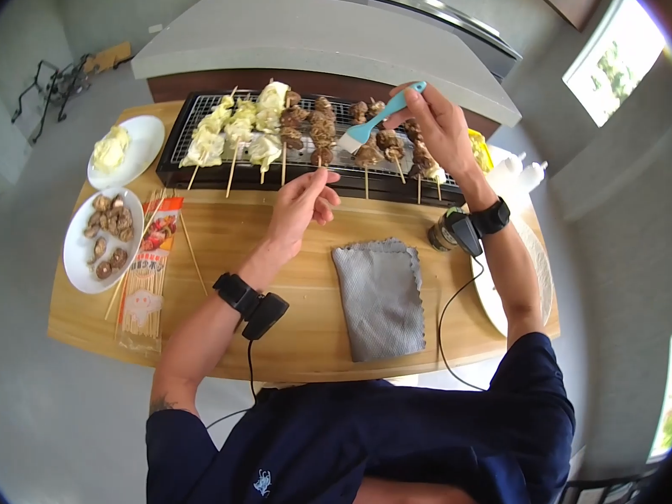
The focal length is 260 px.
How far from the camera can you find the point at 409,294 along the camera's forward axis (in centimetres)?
43.2

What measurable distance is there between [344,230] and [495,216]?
0.251 m

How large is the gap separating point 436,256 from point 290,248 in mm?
282

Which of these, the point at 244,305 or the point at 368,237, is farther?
the point at 368,237

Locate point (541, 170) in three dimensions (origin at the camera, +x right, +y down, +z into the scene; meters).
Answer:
(0.480, -0.186, 0.446)

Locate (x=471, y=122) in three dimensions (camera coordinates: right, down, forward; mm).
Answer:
(450, -420, 700)

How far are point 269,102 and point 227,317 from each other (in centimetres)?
36.4

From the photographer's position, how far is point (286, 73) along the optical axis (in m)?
0.542

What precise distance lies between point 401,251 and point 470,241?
0.147 meters

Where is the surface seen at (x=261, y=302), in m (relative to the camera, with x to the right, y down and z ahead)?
(-0.096, 0.065, 0.325)

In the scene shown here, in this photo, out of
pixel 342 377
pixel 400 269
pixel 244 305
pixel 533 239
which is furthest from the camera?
pixel 533 239

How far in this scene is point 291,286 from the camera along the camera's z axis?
1.323 feet

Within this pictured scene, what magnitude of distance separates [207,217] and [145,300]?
0.178 m

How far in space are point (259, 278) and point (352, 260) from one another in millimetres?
161

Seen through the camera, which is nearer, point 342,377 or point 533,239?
point 342,377

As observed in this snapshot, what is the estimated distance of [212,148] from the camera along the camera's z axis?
0.382m

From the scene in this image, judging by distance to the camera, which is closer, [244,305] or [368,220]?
[244,305]

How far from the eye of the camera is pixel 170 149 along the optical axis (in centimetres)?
37.4

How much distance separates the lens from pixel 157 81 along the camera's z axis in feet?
1.599

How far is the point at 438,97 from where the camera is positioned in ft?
0.845

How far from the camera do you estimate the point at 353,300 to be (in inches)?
15.95

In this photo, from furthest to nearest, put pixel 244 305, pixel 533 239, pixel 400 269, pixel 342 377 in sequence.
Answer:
pixel 533 239
pixel 400 269
pixel 342 377
pixel 244 305

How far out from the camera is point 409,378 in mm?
606
